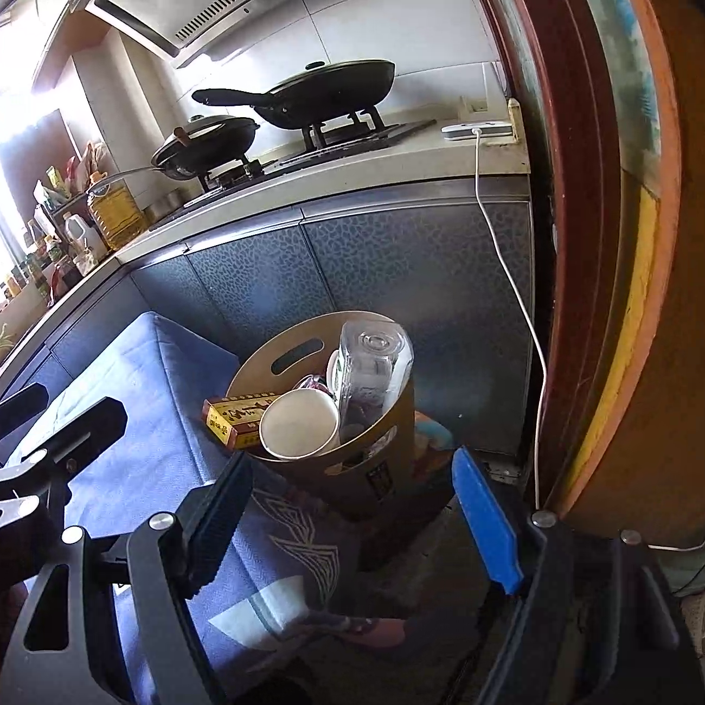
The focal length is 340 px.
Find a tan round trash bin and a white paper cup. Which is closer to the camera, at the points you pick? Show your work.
Tan round trash bin: pixel (387, 461), depth ≈ 32.3 cm
White paper cup: pixel (300, 426), depth ≈ 28.8 cm
Comparison: 28.8 < 32.3
Answer: white paper cup
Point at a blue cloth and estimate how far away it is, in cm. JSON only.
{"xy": [148, 434], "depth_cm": 29.2}
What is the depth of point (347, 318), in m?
0.41
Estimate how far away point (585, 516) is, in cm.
23.4
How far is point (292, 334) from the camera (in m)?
0.42
